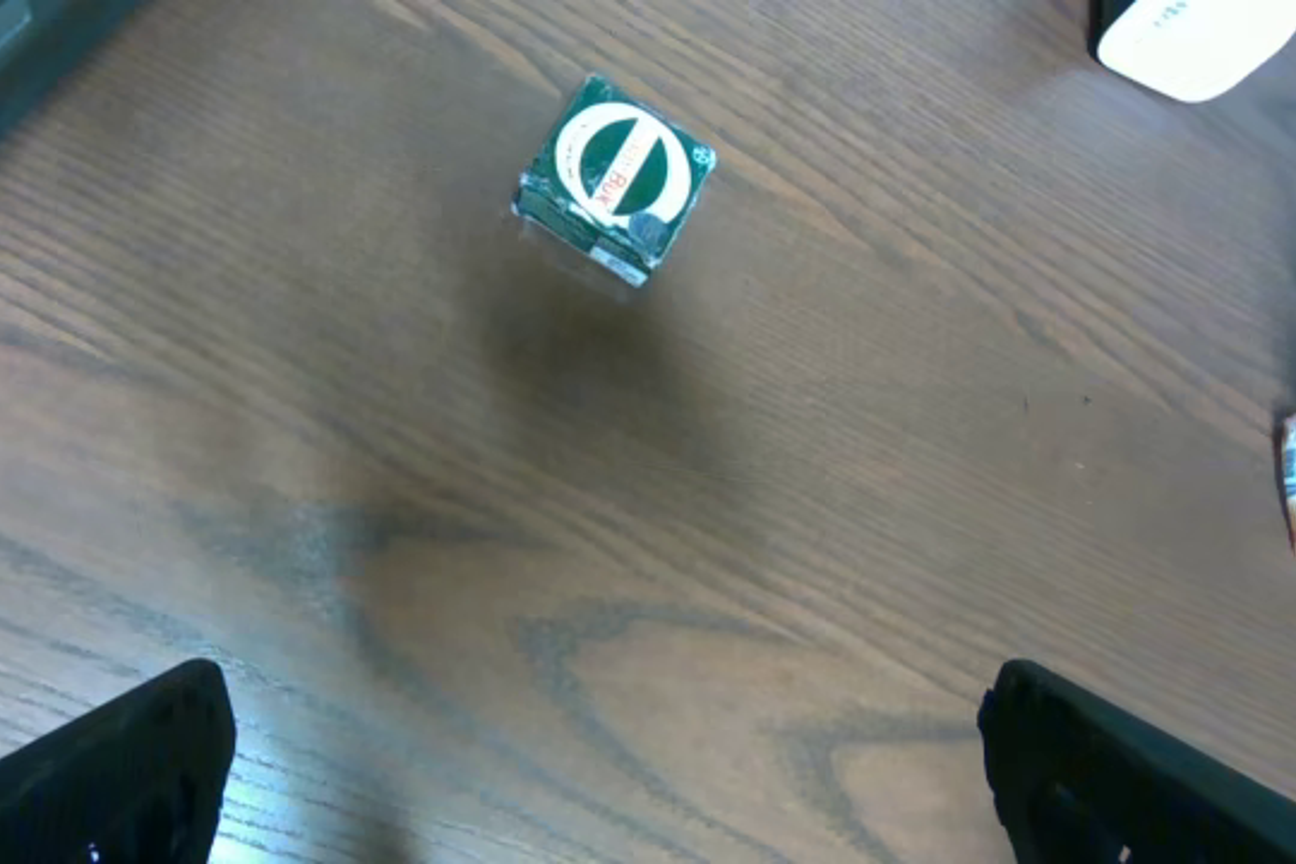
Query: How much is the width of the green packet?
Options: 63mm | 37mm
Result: 63mm
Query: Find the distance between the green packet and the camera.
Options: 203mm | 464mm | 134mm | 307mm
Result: 307mm
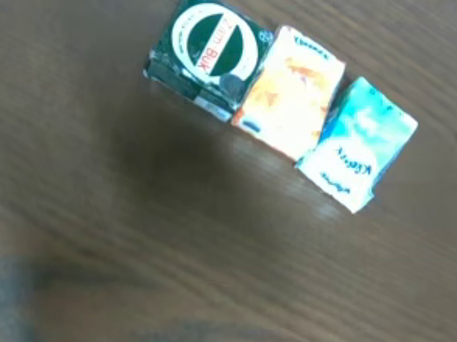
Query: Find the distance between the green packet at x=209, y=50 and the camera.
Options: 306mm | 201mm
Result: 306mm
